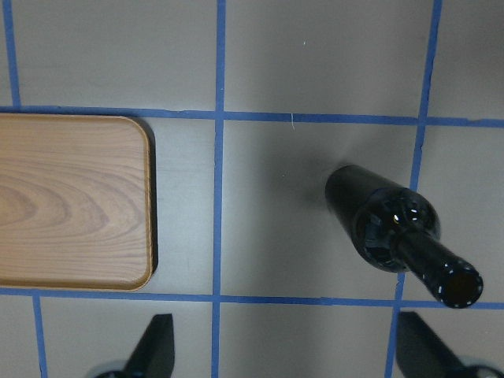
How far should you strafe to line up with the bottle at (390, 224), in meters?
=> Right 0.095 m.
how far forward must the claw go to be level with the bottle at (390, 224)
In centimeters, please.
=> 12.7 cm.
